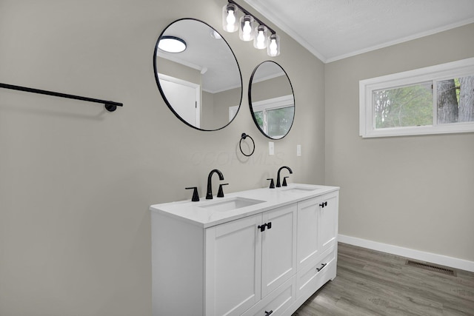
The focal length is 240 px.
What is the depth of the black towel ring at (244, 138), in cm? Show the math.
Endpoints: (245, 133), (245, 156)
Real span ≈ 20.1 cm
Span in pixels = 156 − 133 = 23 px
Distance = focal length × real span ÷ span in pixels = 240 × 20.1 ÷ 23 = 209.7 cm
